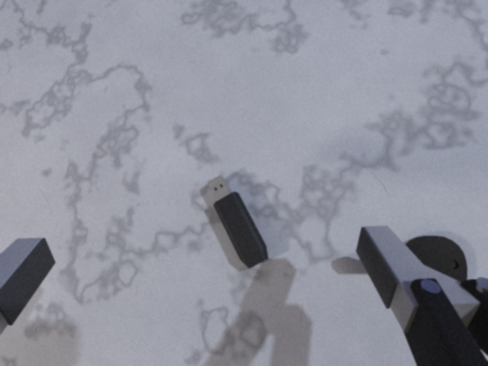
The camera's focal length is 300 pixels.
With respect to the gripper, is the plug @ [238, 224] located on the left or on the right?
Right

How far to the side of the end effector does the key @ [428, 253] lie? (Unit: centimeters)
Right 9.8cm

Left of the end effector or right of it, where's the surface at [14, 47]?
Left

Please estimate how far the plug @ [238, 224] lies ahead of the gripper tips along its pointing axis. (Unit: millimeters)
Roughly 40mm

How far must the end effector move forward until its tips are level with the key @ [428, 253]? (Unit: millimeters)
Roughly 17mm

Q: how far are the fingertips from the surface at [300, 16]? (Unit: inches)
Roughly 5.8in

